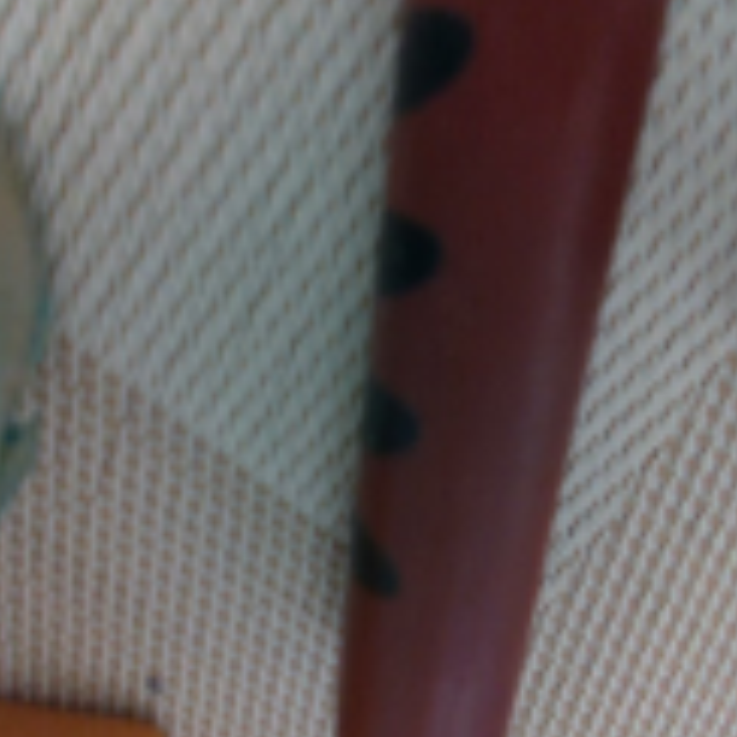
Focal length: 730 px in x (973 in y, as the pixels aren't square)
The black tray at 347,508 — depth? I can't spot any black tray.
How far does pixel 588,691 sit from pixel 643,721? 0.7 centimetres
